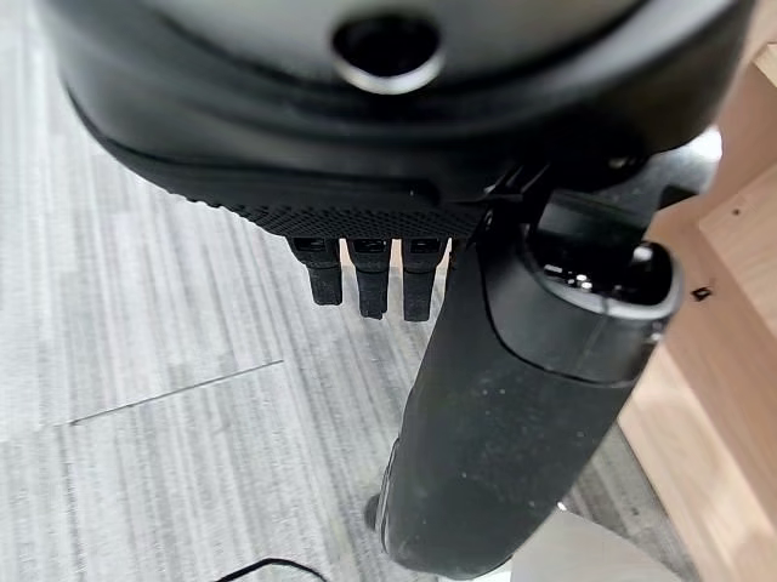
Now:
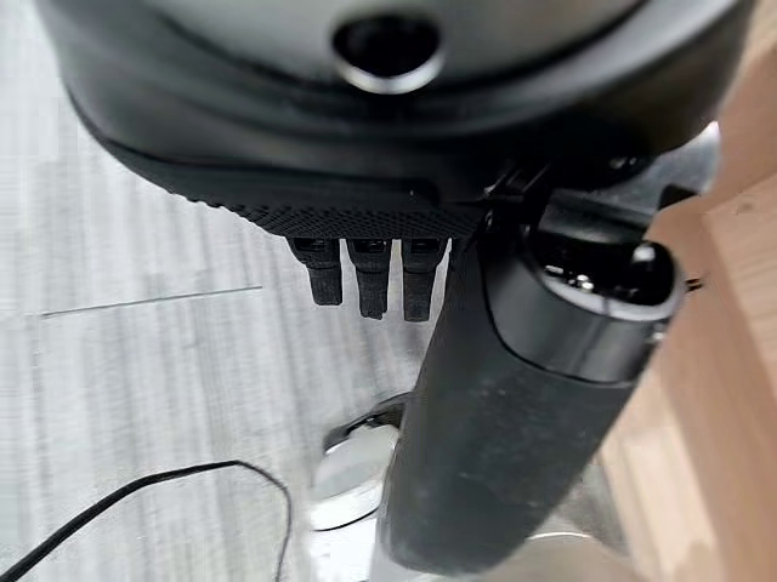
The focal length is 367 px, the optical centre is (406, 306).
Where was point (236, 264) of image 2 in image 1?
[255, 342]
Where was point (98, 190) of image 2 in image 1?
[118, 292]
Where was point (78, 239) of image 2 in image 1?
[101, 342]
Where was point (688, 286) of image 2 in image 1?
[697, 295]
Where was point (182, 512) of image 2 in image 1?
out of view
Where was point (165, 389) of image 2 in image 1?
[199, 481]
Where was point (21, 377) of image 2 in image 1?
[54, 490]
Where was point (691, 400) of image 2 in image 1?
[729, 409]
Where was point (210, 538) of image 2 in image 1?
out of view
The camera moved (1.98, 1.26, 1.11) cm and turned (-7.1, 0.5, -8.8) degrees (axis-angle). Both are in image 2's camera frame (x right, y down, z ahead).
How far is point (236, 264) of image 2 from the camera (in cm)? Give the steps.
In image 1: (255, 342)
Lens distortion: small
With the camera's turn undone = (255, 342) rotated by (7.1, -0.5, 8.8) degrees = (251, 273)
Parallax in x = 251 - 236 = 15 px
Pixels from centre = 251 - 406 = -155 px
Depth = (focal length × move right - pixels from centre × move ahead) / parallax = (367 × 1.98 - (-155) × 1.11) / 15 = (726.66 - (-172.05)) / 15 = 898.71 / 15 = 59.9 cm
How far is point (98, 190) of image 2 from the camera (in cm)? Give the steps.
In image 1: (118, 292)
Lens distortion: small
With the camera's turn undone = (118, 292) rotated by (7.1, -0.5, 8.8) degrees = (116, 200)
Parallax in x = 116 - 98 = 18 px
Pixels from centre = 116 - 406 = -290 px
Depth = (focal length × move right - pixels from centre × move ahead) / parallax = (367 × 1.98 - (-290) × 1.11) / 18 = (726.66 - (-321.9)) / 18 = 1048.56 / 18 = 58.3 cm
